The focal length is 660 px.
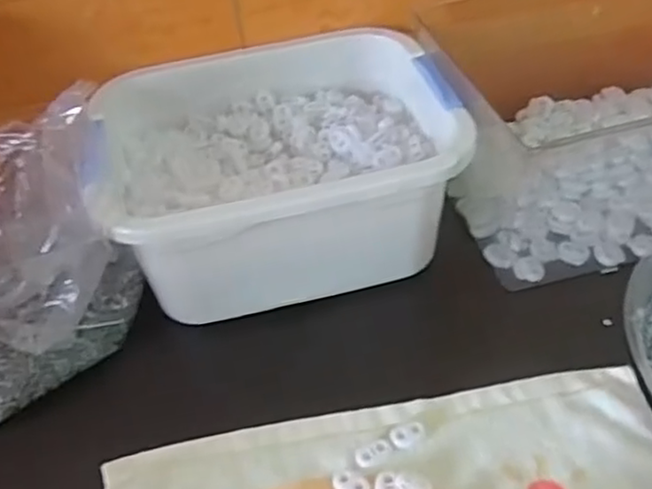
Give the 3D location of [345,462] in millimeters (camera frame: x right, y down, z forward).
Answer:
(12, 130, 396)

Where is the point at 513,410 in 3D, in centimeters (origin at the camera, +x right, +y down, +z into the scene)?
(11.6, 10.3, 41.5)

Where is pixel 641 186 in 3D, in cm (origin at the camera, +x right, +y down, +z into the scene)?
(25.3, -4.6, 53.6)

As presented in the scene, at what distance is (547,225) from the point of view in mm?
523

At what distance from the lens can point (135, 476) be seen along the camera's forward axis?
40.8 centimetres

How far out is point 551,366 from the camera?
0.482 meters

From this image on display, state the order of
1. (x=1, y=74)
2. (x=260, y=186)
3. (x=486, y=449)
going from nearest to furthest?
1. (x=486, y=449)
2. (x=260, y=186)
3. (x=1, y=74)

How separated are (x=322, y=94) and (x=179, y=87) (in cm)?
11.5

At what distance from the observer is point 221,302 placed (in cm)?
46.4

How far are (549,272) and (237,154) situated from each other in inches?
9.94

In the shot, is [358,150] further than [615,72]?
No

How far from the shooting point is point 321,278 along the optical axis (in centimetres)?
46.5

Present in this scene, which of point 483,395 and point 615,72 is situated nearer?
point 483,395

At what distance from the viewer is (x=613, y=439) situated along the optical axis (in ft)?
1.298

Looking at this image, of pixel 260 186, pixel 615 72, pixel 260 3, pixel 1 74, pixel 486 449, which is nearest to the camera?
pixel 486 449

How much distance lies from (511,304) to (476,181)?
0.348 ft

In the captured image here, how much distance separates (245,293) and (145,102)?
18.1 centimetres

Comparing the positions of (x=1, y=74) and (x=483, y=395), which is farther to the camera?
(x=1, y=74)

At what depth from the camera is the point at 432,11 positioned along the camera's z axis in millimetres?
554

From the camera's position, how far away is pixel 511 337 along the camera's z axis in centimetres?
49.5

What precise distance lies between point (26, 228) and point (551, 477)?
36.4 cm

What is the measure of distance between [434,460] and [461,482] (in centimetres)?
2.0

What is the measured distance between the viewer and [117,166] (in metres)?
0.485
